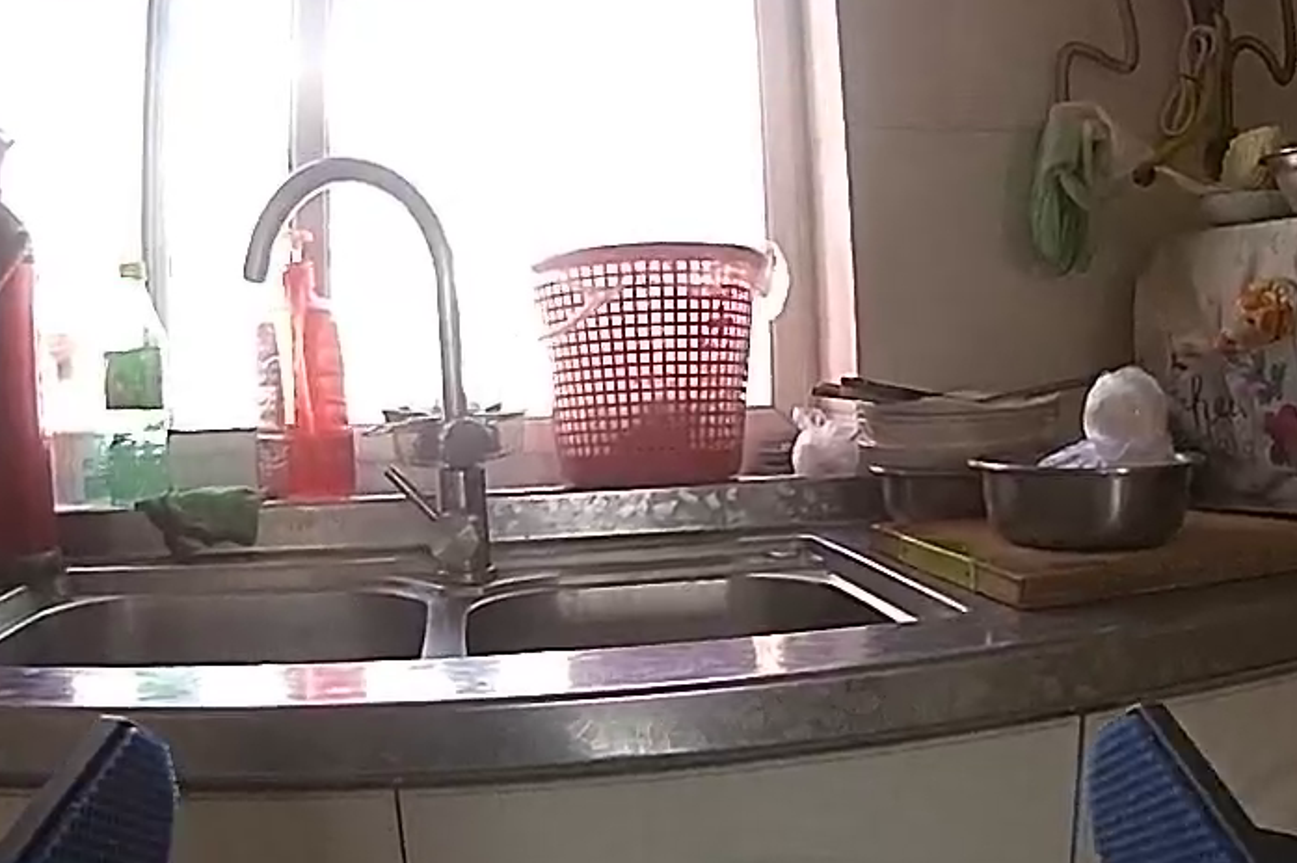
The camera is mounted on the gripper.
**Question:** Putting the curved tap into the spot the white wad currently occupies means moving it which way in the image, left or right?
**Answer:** right

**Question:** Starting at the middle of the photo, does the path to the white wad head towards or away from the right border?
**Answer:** towards

